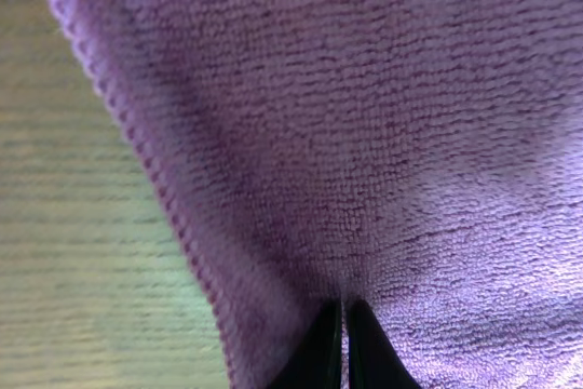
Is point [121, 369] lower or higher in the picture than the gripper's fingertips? lower
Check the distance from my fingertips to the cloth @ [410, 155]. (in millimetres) 48
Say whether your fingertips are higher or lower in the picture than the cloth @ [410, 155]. lower
